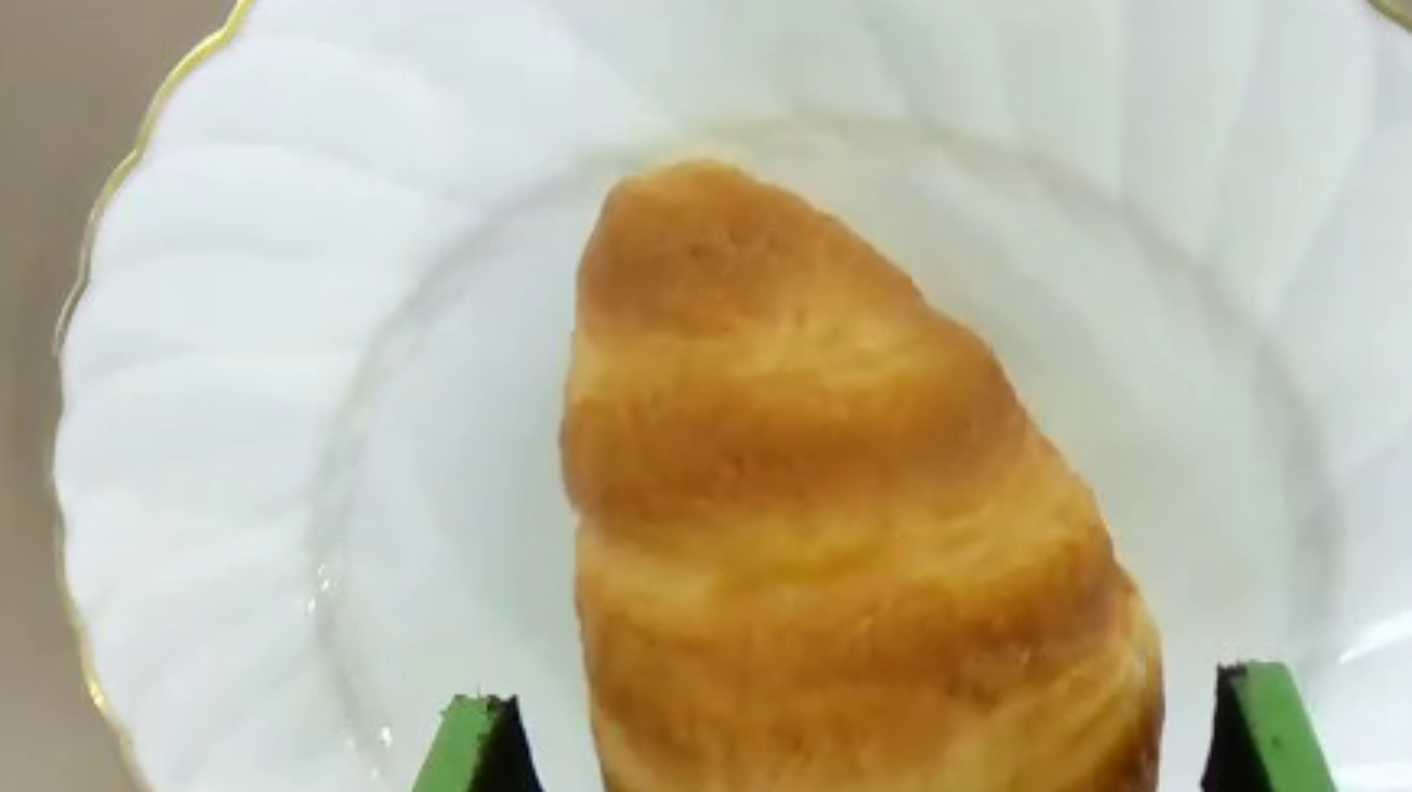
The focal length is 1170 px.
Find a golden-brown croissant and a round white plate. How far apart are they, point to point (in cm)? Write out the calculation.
Golden-brown croissant: pixel (852, 634), depth: about 11.6 cm
Round white plate: pixel (1257, 144), depth: about 12.5 cm
Offset in the image plane: about 7.1 cm
Depth offset = 12.5 - 11.6 = 0.9 cm
Distance = sqrt(offset in the image plane^2 + depth offset^2) = sqrt(7.1^2 + 0.9^2) = 7.2 cm
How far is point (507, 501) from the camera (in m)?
0.150
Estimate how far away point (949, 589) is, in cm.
11.8
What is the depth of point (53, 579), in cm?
16.8
